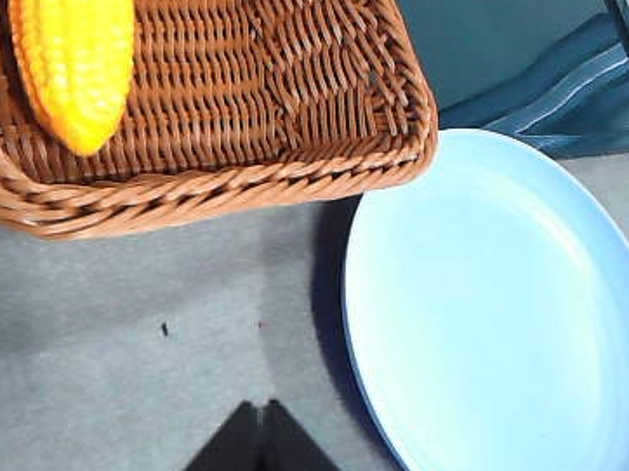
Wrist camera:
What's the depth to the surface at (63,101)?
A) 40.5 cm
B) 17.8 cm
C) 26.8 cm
C)
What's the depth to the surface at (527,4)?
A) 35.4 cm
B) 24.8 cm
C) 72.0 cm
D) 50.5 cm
D)
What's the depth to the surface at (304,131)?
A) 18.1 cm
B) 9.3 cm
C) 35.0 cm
C)
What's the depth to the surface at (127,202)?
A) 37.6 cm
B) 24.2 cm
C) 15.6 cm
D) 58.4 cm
B)
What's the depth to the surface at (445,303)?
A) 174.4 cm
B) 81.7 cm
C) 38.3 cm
C)
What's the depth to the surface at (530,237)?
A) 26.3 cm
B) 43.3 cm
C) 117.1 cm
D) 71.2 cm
B)
